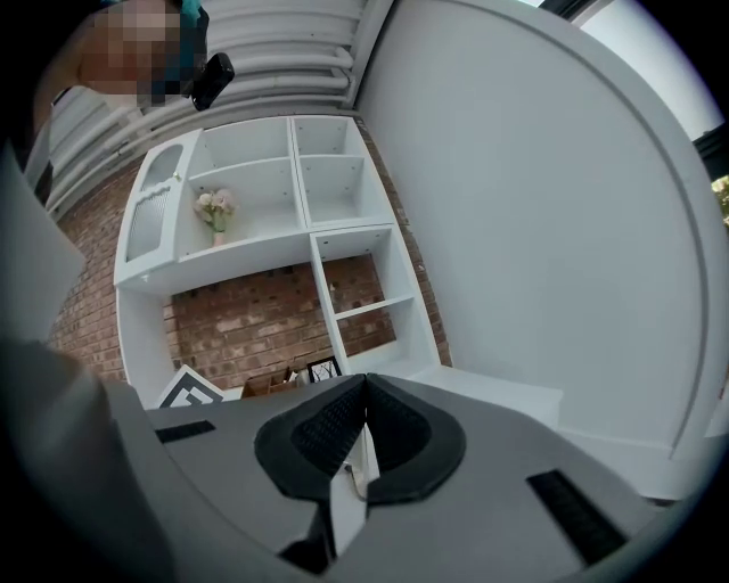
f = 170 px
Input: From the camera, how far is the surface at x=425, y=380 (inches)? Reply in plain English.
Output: The camera sees the surface at x=425, y=380 at a depth of 18.1 inches.
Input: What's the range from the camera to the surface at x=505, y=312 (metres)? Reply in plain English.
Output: The distance between the lens and the surface at x=505, y=312 is 0.560 metres.
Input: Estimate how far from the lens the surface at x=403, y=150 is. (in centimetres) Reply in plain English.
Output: The distance from the camera to the surface at x=403, y=150 is 82.0 centimetres.
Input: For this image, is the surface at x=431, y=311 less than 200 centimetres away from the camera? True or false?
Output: true
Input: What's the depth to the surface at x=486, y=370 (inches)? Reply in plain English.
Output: In this image, the depth of the surface at x=486, y=370 is roughly 26.9 inches.
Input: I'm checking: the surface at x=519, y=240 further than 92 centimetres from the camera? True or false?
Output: false
